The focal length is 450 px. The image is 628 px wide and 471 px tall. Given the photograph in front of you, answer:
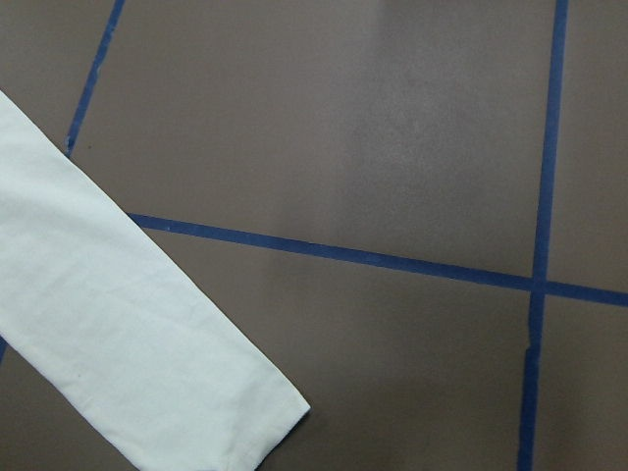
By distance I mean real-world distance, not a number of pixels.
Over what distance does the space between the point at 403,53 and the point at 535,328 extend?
9.54 inches

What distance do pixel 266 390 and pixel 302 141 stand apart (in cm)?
19.6

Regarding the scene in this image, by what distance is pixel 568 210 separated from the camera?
0.338m

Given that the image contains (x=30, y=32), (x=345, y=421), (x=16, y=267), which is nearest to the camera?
(x=345, y=421)

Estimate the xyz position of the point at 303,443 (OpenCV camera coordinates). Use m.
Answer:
(-0.008, 0.148, 0.321)

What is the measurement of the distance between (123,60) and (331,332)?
0.308 meters

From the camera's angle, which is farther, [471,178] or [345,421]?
[471,178]

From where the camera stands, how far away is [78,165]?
15.50 inches

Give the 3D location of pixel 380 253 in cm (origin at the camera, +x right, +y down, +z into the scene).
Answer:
(4.9, 1.5, 34.6)

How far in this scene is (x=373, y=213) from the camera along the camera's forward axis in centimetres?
35.3

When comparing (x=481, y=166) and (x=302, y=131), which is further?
(x=302, y=131)

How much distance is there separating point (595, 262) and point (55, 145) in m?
0.449

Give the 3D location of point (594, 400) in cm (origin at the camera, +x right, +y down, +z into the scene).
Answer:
(19.0, 11.3, 30.7)

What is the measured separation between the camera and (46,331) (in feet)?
1.179

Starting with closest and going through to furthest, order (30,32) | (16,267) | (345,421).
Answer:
(345,421)
(16,267)
(30,32)

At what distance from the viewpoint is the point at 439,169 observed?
35.6 centimetres

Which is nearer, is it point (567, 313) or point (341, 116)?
point (567, 313)

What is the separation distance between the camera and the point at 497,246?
1.103 feet

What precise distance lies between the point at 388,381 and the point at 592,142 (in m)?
0.239

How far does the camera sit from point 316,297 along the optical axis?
13.50 inches

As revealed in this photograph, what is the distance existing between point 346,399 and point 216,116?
0.830ft

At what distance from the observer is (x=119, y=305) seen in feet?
1.173

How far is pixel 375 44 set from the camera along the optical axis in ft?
1.276
